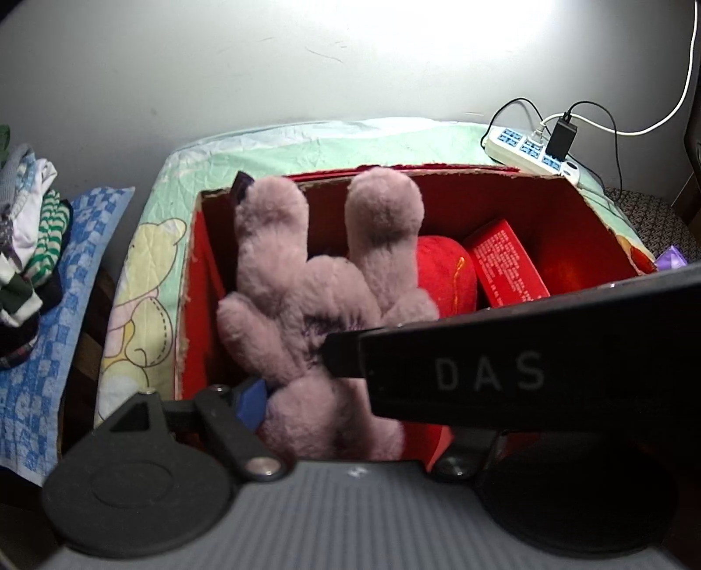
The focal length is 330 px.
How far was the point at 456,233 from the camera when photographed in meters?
0.269

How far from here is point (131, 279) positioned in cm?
29.5

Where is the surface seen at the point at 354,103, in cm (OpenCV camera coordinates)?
(-1.3, -31.7, 48.6)

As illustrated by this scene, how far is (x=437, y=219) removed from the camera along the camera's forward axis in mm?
250

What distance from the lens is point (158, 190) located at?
1.261ft

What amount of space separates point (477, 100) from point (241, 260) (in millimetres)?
575

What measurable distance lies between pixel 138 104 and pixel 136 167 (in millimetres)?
125

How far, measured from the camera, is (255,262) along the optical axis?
140 millimetres

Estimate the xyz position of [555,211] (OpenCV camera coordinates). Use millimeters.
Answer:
(179, -74, 258)

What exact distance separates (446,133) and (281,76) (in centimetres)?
29.3

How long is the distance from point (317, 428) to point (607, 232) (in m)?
0.249

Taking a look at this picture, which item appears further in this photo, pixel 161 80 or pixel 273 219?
pixel 161 80

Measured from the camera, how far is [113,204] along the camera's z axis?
39.3 cm

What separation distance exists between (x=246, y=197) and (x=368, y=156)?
1.122 ft

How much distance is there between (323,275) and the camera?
142 millimetres

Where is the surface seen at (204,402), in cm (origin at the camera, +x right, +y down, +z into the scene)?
(-4.7, 3.3, 8.5)

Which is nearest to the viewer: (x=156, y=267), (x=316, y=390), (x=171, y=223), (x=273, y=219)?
(x=316, y=390)

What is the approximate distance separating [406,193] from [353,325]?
2.67 inches

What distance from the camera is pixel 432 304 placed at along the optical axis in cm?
14.6

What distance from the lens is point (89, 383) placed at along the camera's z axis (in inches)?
14.42

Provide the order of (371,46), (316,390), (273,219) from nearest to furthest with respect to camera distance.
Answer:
(316,390) → (273,219) → (371,46)

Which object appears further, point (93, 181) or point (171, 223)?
point (93, 181)
